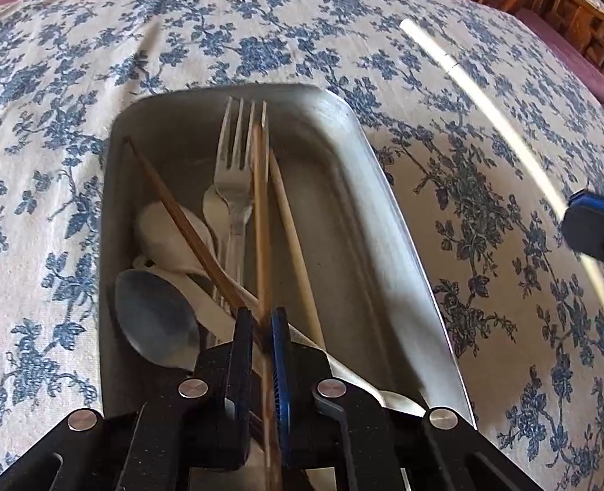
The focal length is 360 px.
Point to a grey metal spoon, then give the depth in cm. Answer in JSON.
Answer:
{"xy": [155, 317], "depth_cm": 12.6}

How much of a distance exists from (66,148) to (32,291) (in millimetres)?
105

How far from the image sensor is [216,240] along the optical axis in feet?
0.525

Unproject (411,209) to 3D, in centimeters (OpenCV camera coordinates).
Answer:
(7.0, -2.2, 22.0)

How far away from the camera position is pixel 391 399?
0.133 m

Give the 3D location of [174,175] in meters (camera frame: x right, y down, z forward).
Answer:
(-0.074, -0.041, 0.197)

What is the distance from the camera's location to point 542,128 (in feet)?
1.034

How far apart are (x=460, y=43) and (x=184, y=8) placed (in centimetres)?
34.4

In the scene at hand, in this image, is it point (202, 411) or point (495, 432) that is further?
point (495, 432)

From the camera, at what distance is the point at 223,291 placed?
0.461ft

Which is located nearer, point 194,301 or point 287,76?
point 194,301

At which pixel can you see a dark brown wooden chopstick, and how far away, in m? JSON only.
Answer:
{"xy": [261, 206], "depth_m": 0.154}

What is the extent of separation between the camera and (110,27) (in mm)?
286

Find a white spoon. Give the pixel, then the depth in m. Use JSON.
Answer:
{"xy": [170, 241], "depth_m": 0.154}

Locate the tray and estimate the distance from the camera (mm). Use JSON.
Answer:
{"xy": [386, 241], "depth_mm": 160}

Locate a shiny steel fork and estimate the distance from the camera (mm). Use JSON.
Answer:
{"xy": [237, 159], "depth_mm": 179}

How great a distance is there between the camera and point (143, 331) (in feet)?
0.401

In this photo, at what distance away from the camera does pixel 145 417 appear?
2.61 inches

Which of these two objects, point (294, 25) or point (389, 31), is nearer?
point (294, 25)

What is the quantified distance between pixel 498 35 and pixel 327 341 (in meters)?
0.559

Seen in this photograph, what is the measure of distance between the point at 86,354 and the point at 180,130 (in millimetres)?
127

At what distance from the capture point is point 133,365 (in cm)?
12.2

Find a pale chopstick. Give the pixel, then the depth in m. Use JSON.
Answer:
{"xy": [292, 241], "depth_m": 0.183}
